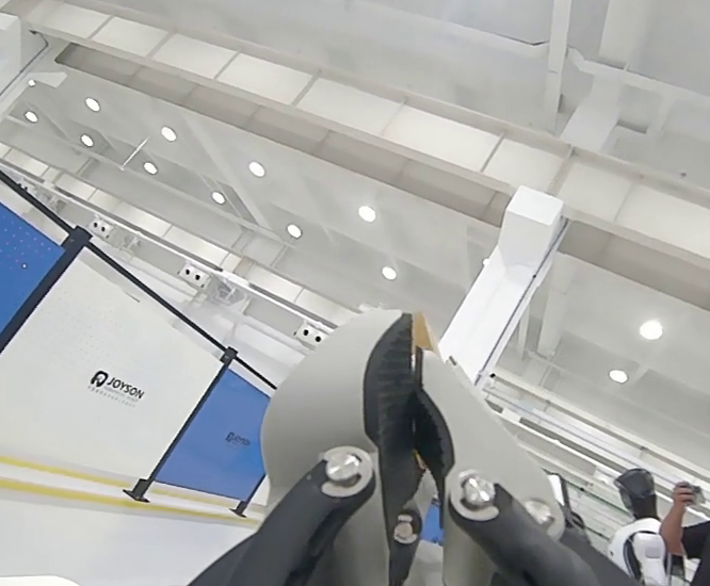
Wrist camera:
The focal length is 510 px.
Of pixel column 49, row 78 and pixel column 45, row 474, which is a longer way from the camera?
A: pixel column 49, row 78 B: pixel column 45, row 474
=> A
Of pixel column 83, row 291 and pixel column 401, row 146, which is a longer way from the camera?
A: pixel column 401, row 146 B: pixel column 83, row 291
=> A
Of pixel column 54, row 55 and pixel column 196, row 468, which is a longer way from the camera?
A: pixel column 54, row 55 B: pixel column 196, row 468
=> A
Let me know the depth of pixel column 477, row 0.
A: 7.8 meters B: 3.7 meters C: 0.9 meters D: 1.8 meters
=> A
